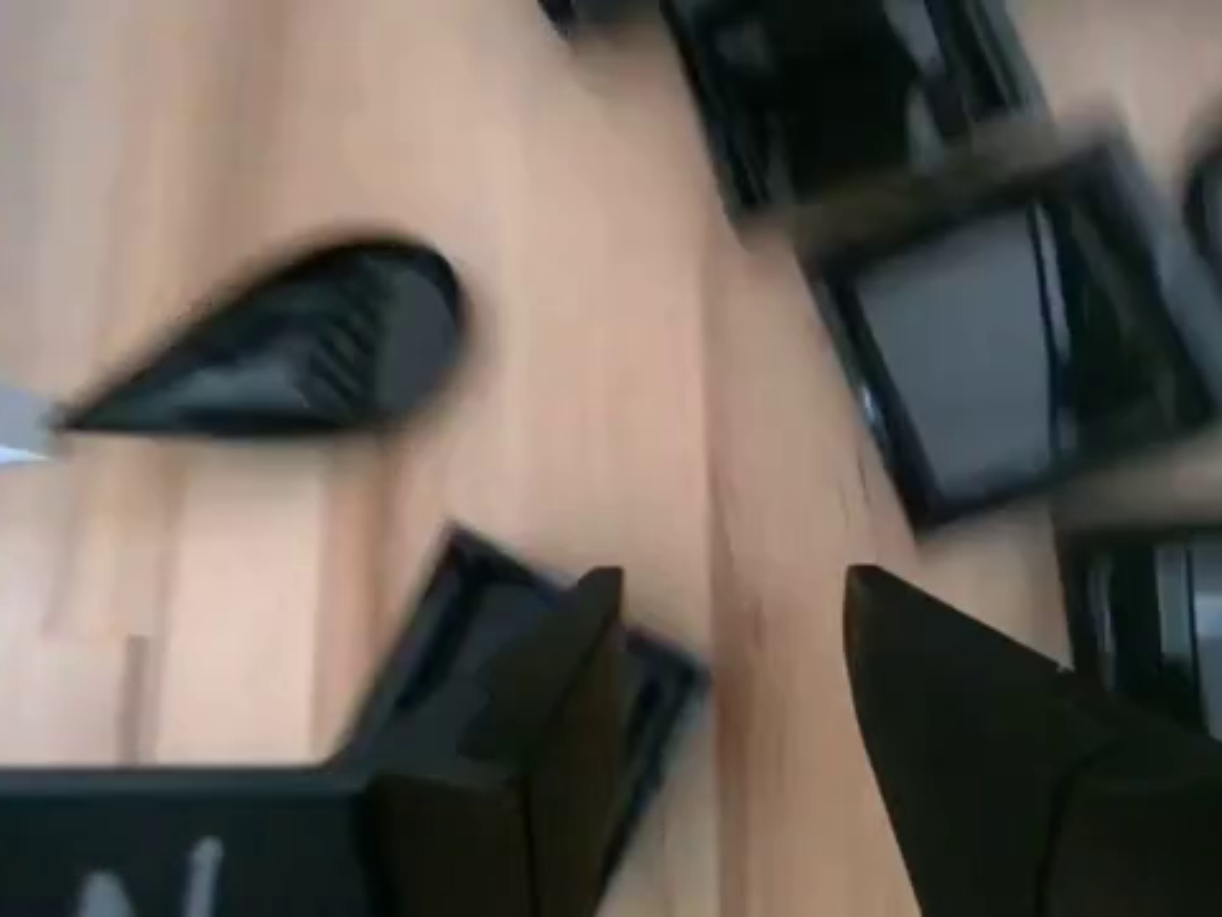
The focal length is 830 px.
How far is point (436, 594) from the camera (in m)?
0.17
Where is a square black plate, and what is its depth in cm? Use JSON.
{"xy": [1042, 347], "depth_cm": 14.9}
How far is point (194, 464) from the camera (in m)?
0.20
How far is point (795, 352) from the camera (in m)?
0.17
